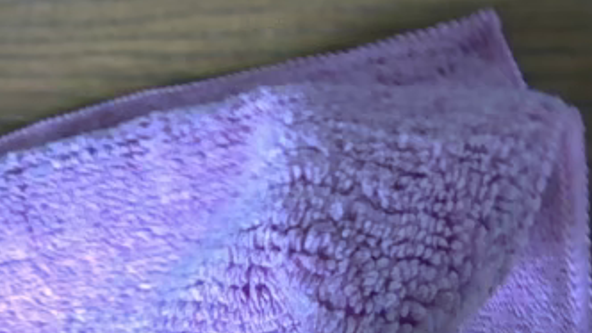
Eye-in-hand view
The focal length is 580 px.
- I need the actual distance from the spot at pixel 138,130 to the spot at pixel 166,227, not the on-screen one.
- 0.027 m.
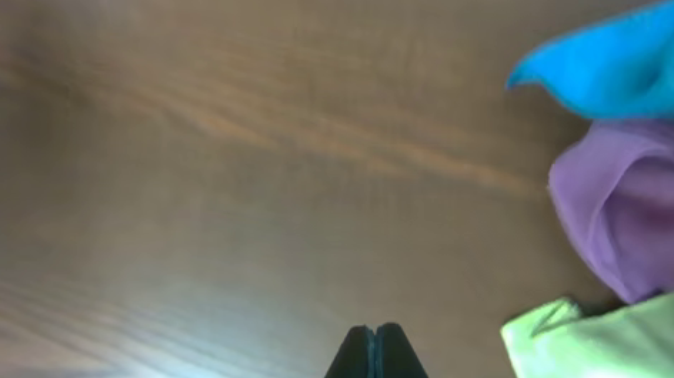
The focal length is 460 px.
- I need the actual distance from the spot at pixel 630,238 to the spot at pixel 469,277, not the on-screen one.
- 0.105 m.
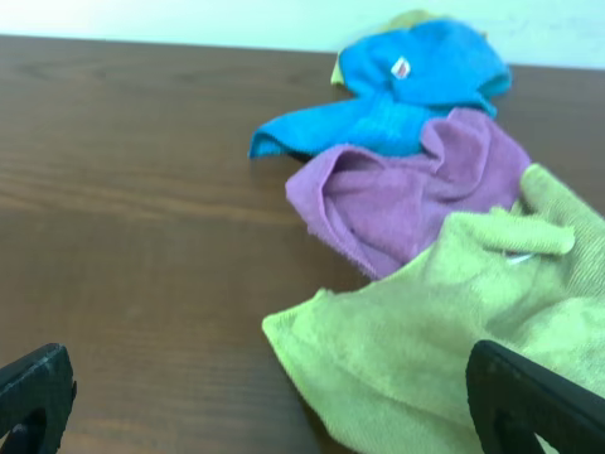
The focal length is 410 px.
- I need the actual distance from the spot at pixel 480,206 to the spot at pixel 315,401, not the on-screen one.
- 0.210 m.
